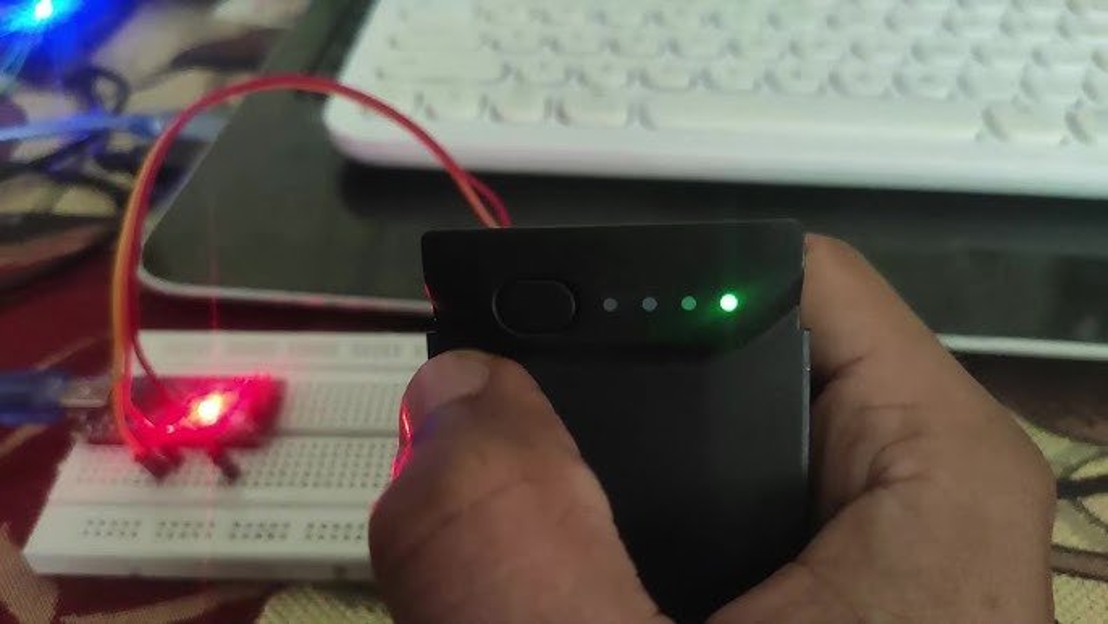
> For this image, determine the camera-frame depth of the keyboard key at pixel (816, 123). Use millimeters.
506 mm
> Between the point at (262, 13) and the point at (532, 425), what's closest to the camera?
the point at (532, 425)
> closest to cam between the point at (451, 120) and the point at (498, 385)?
the point at (498, 385)
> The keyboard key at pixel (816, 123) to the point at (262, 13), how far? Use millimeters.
272 mm
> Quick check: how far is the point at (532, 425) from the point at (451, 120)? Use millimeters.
162 mm
